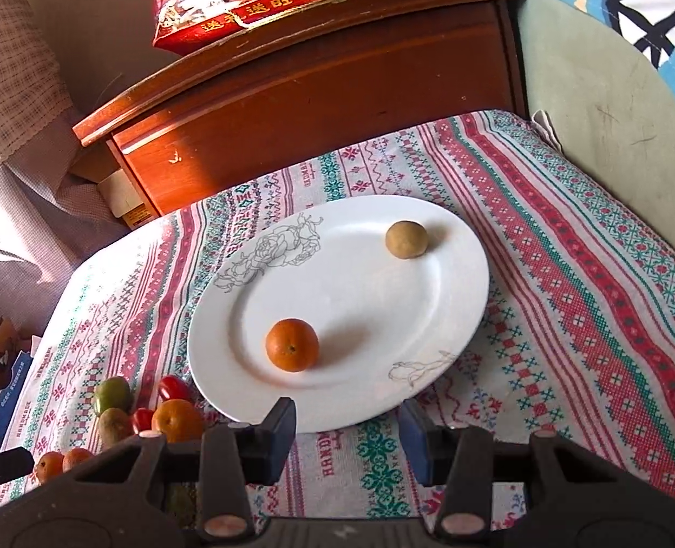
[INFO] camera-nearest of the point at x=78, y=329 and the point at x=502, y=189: The point at x=502, y=189
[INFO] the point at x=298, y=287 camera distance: 283 mm
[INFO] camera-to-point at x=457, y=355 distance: 189 mm
